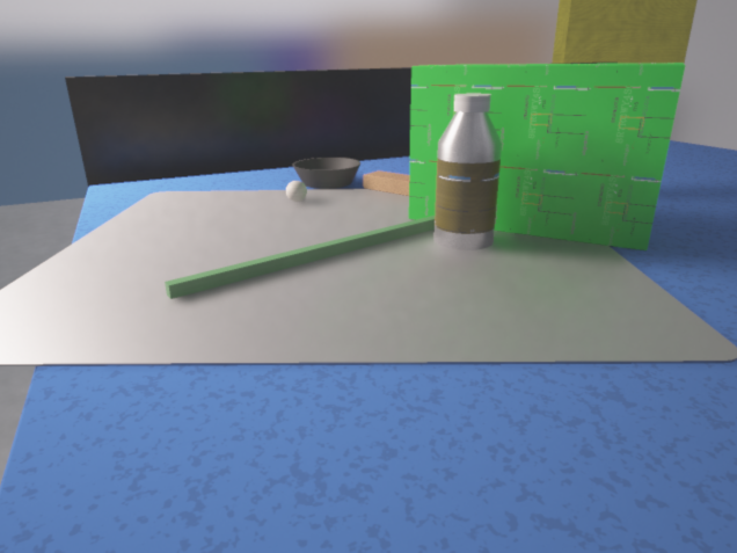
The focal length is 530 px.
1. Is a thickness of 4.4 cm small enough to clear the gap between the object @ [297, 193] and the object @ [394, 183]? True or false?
true
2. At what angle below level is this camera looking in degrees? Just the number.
23
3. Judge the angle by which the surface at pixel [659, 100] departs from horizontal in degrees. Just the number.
90
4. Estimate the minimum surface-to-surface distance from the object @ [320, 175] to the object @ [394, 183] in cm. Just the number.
1.7
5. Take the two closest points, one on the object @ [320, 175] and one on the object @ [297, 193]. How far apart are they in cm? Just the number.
4.5
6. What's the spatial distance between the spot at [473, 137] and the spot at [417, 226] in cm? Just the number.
10.8
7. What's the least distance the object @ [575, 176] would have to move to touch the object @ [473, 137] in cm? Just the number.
1.3
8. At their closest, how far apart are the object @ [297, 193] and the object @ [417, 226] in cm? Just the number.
16.2
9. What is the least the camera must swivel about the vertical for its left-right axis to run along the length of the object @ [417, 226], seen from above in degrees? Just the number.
38
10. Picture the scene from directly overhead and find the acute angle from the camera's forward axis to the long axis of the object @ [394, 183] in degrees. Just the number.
51
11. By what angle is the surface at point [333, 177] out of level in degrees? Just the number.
63
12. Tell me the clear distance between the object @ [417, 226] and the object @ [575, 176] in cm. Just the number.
1.0
